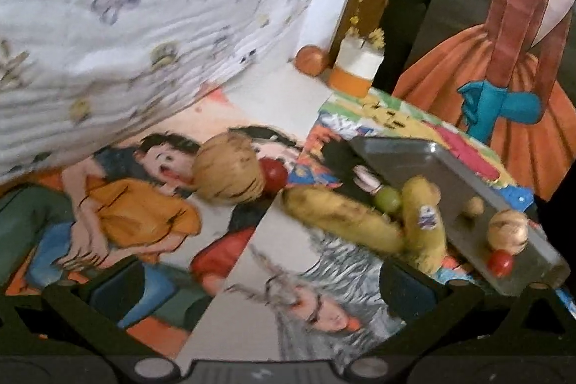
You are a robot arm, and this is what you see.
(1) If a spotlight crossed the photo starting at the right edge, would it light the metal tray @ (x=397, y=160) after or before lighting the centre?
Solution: Before
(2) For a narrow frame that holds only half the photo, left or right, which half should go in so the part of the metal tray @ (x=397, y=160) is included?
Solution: Right
